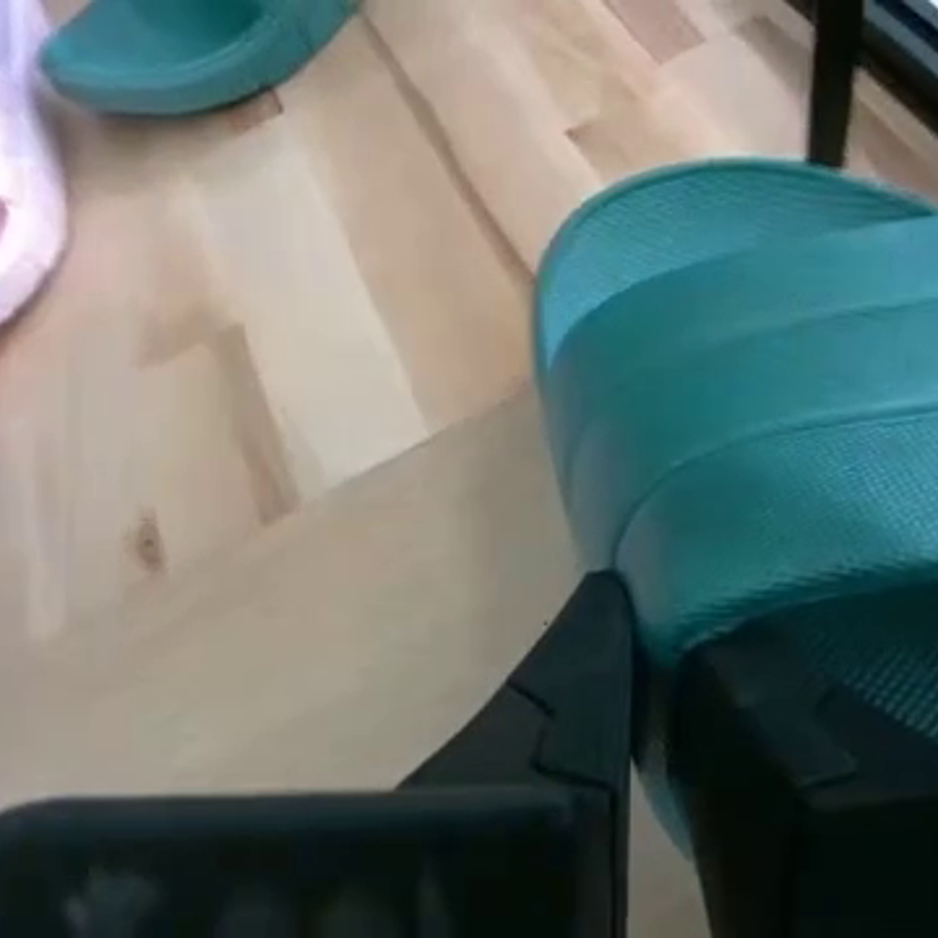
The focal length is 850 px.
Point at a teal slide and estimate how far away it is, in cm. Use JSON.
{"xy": [152, 56], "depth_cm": 33.6}
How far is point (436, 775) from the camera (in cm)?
6.1
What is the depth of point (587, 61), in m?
0.32
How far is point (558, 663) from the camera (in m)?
0.08
